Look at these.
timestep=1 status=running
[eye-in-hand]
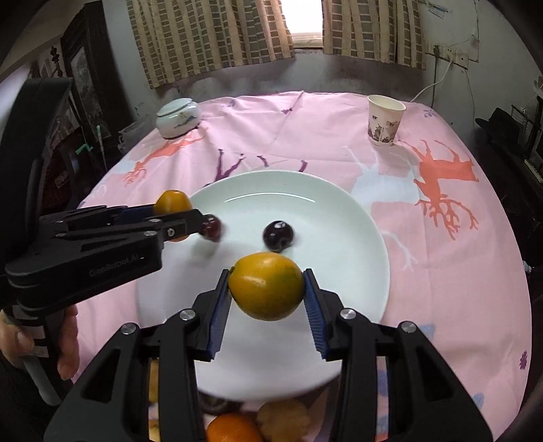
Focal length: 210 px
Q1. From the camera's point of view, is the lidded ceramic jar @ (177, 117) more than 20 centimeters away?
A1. yes

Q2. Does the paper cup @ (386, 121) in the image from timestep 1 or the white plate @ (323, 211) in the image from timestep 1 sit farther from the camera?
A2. the paper cup

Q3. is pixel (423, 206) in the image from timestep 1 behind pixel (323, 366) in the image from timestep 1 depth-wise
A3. yes

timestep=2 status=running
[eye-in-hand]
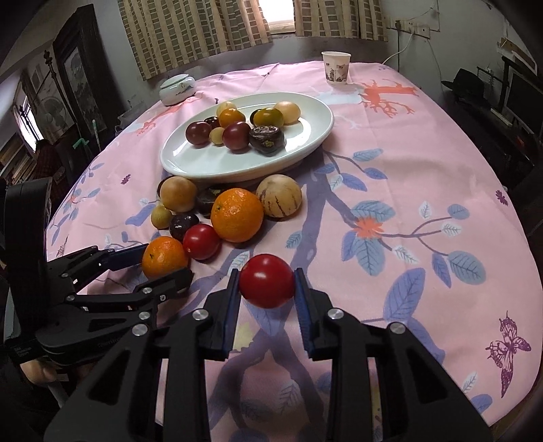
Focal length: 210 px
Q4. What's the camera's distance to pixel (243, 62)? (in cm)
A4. 98.9 centimeters

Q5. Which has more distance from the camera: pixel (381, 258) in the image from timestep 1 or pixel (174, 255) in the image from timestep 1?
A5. pixel (174, 255) in the image from timestep 1

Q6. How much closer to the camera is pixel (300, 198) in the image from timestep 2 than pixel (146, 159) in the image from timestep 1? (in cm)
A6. 26.7 centimeters

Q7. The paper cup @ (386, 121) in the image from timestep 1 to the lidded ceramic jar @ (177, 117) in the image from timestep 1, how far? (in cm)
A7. 49.1 centimeters

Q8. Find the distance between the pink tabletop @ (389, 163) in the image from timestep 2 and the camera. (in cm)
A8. 21.0 centimeters

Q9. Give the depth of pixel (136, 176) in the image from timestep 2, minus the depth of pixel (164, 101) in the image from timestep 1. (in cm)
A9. -82.8 centimeters

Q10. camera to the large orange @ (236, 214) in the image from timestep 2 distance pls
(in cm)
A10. 16.4 centimeters

